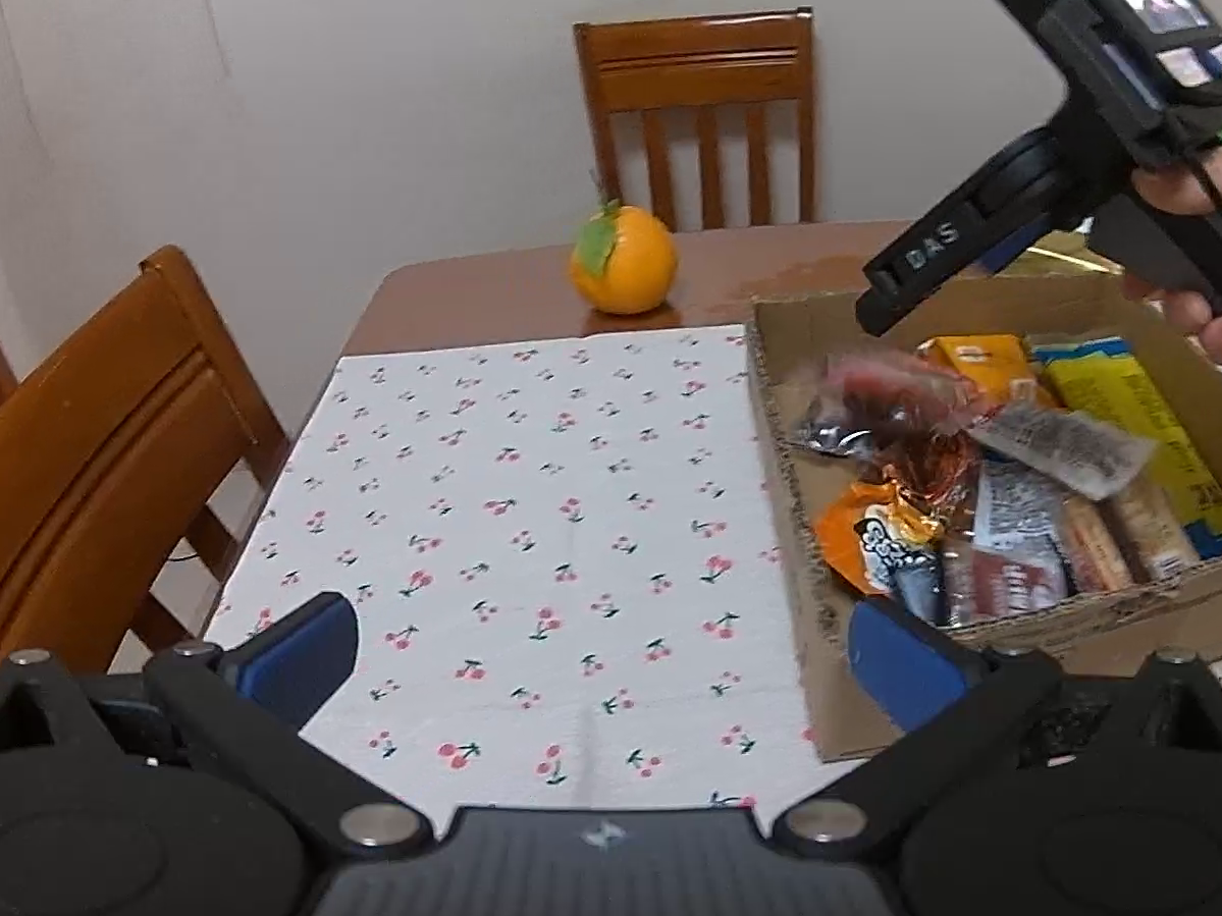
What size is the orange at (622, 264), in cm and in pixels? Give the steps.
Physical size ≈ 8.0 cm
Edges: (604, 311), (645, 210)
Size in the image = √((645 − 604)² + (311 − 210)²) = 109 px
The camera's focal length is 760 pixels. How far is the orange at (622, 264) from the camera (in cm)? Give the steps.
Depth = focal length × physical size ÷ size in the image = 760 × 8.0 ÷ 109 = 55.8 cm
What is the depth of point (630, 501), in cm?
40.0
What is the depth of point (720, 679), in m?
0.305
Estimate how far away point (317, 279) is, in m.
1.412
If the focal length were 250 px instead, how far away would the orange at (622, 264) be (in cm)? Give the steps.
Depth = focal length × physical size ÷ size in the image = 250 × 8.0 ÷ 109 = 18.3 cm
